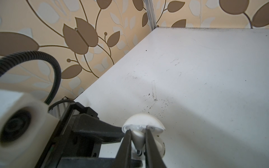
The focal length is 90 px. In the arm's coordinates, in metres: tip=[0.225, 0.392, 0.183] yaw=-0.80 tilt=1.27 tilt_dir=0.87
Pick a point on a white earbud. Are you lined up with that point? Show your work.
White earbud: at (137, 140)
Where the gripper would land if lowered vertically: (162, 160)
Error right in the image ≈ 0.001 m
Error up in the image ≈ -0.005 m (as if seen from straight overhead; perspective puts the point's pixel above the landing spot)
Image right, in the arm's axes = (cos(yaw), sin(yaw)) = (cos(-0.80), sin(-0.80)) = (0.697, -0.717)
Image up, in the arm's axes = (-sin(yaw), cos(yaw)) = (0.717, 0.697)
Move = error right · image right + error up · image up = 0.001 · (0.697, -0.717) + (-0.005) · (0.717, 0.697) = (-0.003, -0.004) m
Target = tip + move = (0.225, 0.392) + (-0.003, -0.004) = (0.222, 0.388) m
Distance to move = √((-0.003)² + (-0.004)²) = 0.005 m
Lined up (within 0.02 m)? 0.005 < 0.02, so yes
